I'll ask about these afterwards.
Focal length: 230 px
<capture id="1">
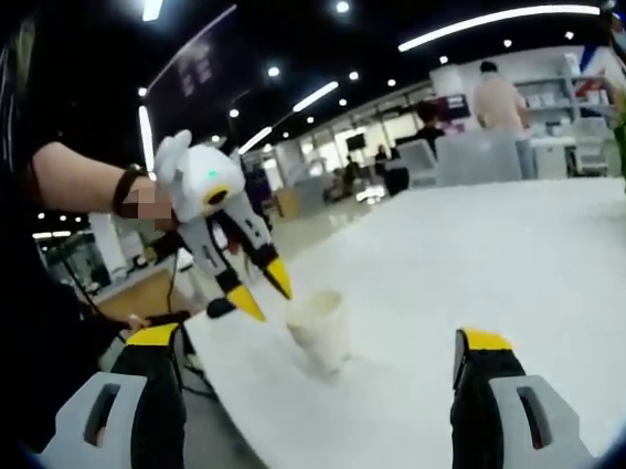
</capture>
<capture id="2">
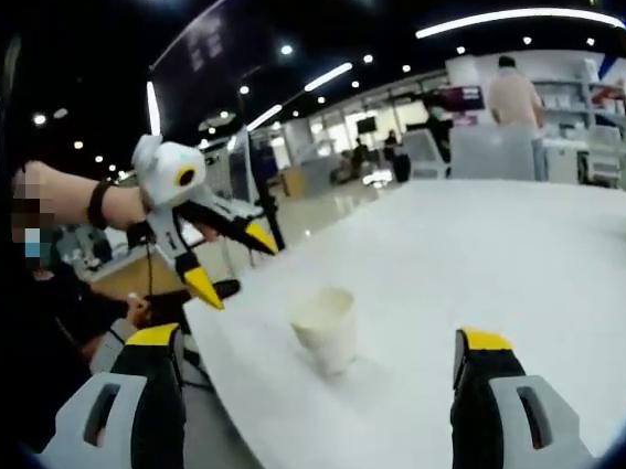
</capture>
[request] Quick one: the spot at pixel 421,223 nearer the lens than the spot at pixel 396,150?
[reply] Yes
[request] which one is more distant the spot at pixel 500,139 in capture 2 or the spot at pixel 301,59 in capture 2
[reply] The spot at pixel 301,59 in capture 2
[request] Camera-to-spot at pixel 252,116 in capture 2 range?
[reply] 5.572 meters
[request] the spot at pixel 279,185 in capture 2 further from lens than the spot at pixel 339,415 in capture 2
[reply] Yes
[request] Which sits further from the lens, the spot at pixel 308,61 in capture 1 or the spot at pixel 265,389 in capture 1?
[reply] The spot at pixel 308,61 in capture 1
